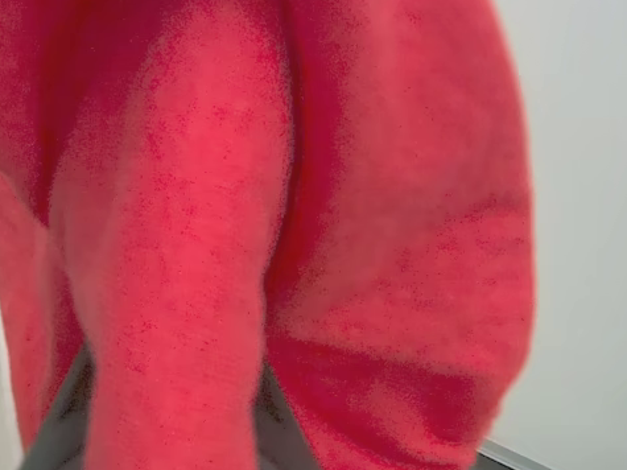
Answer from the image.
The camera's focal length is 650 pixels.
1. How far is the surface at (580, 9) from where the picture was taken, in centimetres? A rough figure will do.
It's 49cm away.
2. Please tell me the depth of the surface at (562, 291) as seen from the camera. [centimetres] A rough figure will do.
I'd say 58cm.
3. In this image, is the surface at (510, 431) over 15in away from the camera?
yes
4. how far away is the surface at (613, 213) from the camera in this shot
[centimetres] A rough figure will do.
54cm from the camera.
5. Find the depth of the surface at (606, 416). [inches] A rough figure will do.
I'd estimate 24in.
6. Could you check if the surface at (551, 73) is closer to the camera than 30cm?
no
